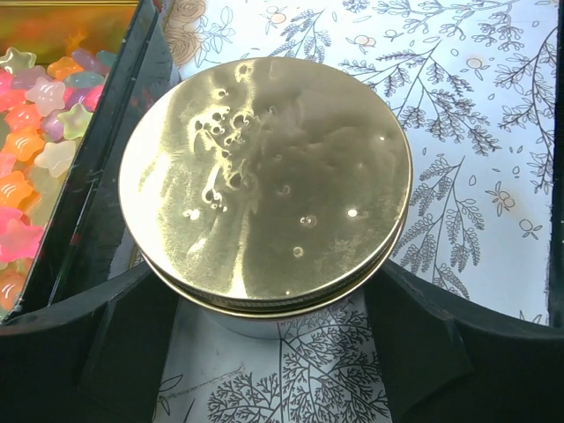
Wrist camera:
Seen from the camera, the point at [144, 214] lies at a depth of 3.6 inches.
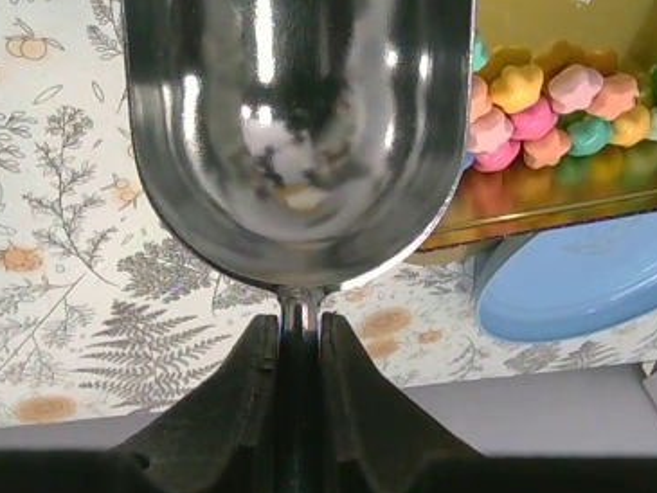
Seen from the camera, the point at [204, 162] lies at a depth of 5.6 inches.
